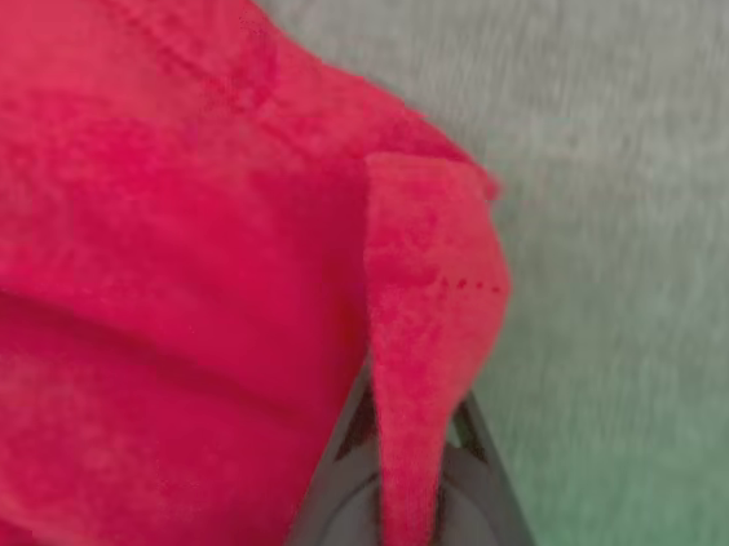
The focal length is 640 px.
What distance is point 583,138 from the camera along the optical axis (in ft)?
0.43

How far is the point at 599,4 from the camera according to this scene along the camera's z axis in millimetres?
137

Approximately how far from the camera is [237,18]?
0.13 m

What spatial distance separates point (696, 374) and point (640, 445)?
0.02 metres

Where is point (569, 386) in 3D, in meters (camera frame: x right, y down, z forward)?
(0.040, 0.022, 0.124)

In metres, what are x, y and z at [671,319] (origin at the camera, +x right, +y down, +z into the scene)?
(0.061, 0.009, 0.124)

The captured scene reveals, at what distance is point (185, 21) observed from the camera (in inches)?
4.89

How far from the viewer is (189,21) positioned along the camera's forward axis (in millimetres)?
124

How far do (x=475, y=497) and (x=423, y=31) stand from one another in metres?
0.10

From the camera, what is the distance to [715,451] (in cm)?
12.0

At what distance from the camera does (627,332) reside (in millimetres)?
125

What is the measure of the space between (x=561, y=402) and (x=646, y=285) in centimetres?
2.9

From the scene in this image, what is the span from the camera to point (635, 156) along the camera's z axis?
130 mm

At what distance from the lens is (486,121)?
0.440 feet

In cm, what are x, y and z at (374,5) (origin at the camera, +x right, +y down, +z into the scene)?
(0.2, -6.1, 14.2)
